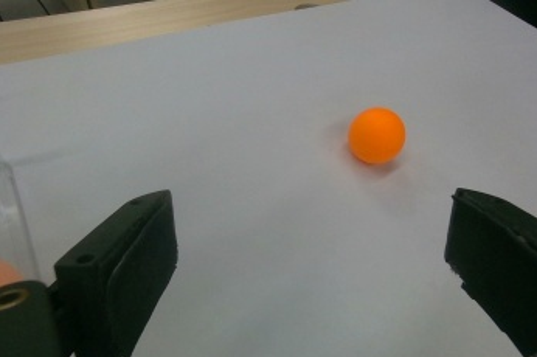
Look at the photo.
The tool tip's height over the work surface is 9 cm.
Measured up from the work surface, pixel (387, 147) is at 2 cm.
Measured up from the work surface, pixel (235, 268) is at 0 cm.
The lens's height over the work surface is 18 cm.
